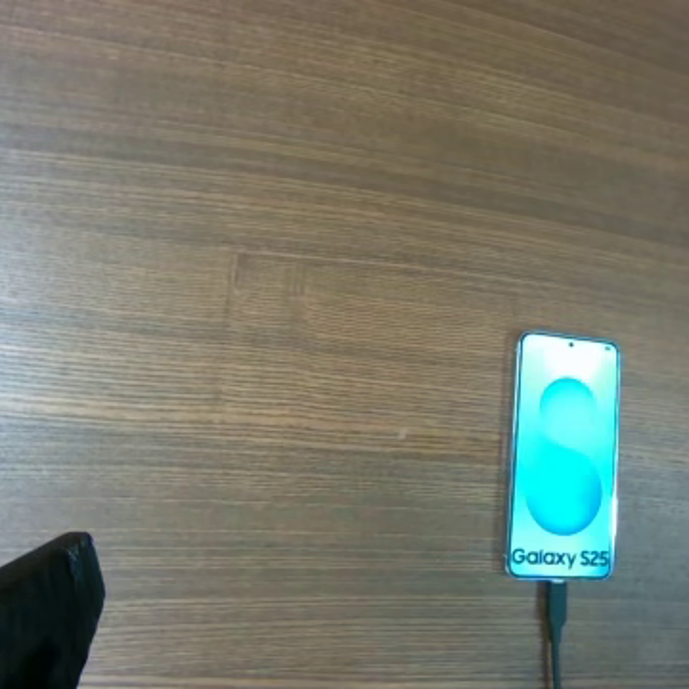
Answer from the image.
Measured from the fingertips, the phone is 30.1 centimeters away.
